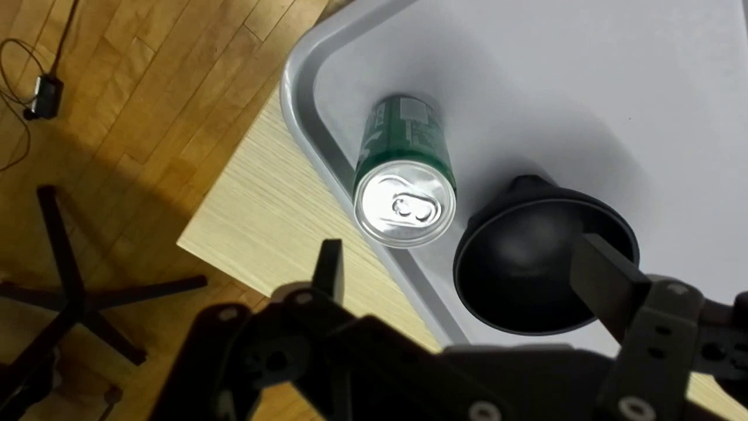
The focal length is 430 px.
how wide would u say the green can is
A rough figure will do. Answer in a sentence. From the image, the width of the green can is estimated at 5 cm.
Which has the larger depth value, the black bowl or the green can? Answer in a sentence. Between the black bowl and the green can, the greater distance from the camera belongs to the black bowl.
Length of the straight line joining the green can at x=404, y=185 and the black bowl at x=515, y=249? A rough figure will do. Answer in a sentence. distance from the green can at x=404, y=185 to the black bowl at x=515, y=249 is roughly 16 cm
